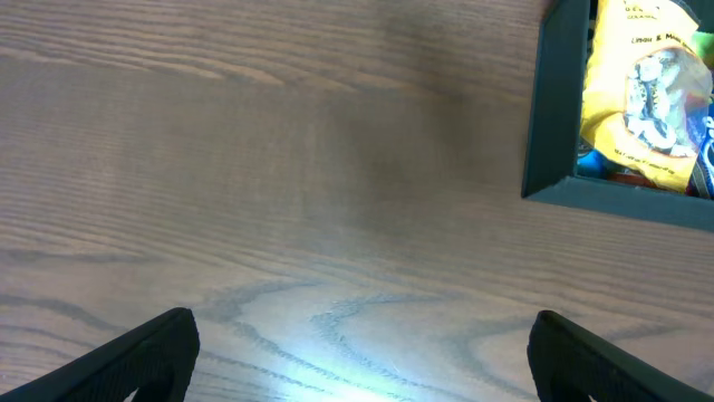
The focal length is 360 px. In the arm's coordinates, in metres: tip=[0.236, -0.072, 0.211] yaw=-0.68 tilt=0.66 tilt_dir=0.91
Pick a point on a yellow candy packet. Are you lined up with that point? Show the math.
Yellow candy packet: at (648, 77)
Going straight down, the gripper lands at: (361, 293)
Offset right in the image ≈ 0.209 m
Offset up in the image ≈ 0.156 m
Image right, in the arm's axes = (cos(yaw), sin(yaw)) = (cos(-0.68), sin(-0.68)) = (0.778, -0.629)
Image up, in the arm's axes = (-sin(yaw), cos(yaw)) = (0.629, 0.778)
Move = offset right · image right + offset up · image up = 0.209 · (0.778, -0.629) + 0.156 · (0.629, 0.778) = (0.261, -0.010) m
Goal = tip + move = (0.236, -0.072) + (0.261, -0.010) = (0.497, -0.082) m
Distance to move = √(0.261² + (-0.010)²) = 0.261 m
Lined up (within 0.02 m)? 0.261 ≥ 0.02, so no
